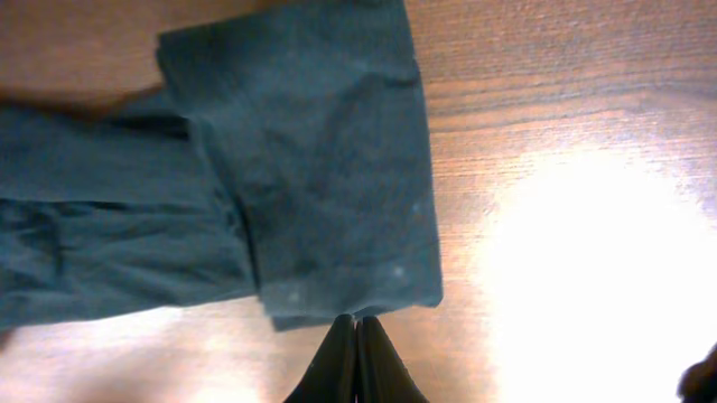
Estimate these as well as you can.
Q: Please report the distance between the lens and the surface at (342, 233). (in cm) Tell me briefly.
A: Close to 24.7cm.
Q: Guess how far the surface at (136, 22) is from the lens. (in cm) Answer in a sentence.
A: I'd estimate 22.7cm.
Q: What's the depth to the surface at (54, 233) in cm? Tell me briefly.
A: Approximately 29.5cm.
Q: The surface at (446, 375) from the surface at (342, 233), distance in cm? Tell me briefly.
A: Around 15.2cm, point to point.
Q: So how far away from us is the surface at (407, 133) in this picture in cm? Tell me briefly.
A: Somewhere near 21.8cm.
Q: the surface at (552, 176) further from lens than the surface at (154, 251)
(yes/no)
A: no
